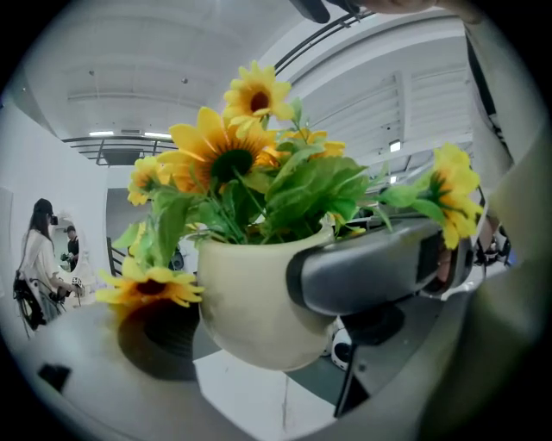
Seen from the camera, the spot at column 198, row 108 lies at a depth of 3.7m.
